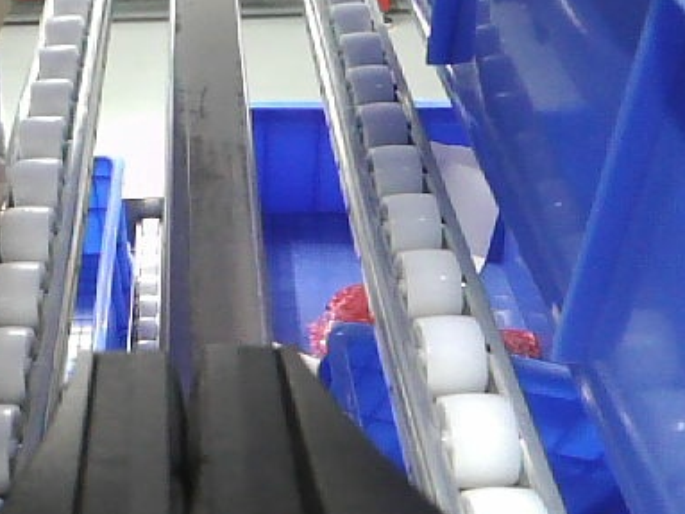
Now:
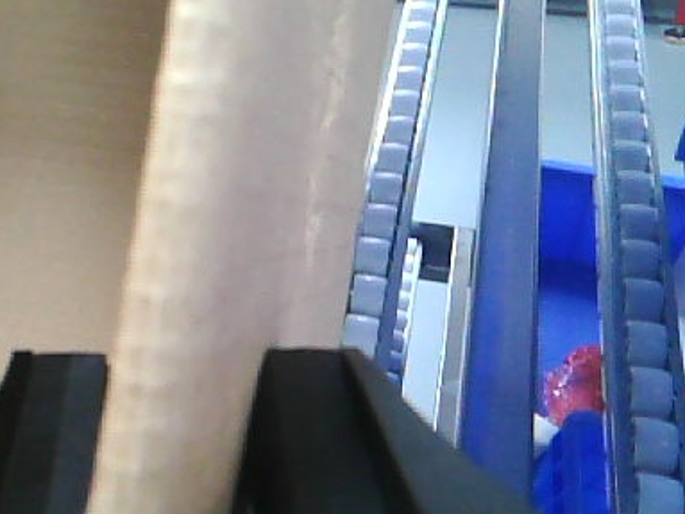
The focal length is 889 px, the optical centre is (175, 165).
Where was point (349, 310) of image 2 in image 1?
[13, 198]
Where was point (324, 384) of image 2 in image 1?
on the gripper
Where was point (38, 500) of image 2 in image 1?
on the gripper
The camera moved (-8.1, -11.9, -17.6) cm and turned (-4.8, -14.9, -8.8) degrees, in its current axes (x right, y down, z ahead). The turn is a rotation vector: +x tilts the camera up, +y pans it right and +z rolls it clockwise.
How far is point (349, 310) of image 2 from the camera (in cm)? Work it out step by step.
Match in image 1: (13, 198)
Lens distortion: small
Without the rotation = (13, 198) rotated by (4.8, 14.9, 8.8) degrees = (248, 116)
Parallax in y = 116 - 310 = -194 px
Pixels from centre = 116 - 165 = -49 px
Depth = (focal length · move down - pixels from centre · move ahead) / parallax = (889 · (-11.9) - (-49) · (-17.6)) / (-194) = (-10579.1 - 862.4) / (-194) = -11441.5 / (-194) = 59.0 cm
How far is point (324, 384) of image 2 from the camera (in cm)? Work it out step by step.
Match in image 1: it moves with the camera, so can't triangulate
Depth ≈ 10.2 cm
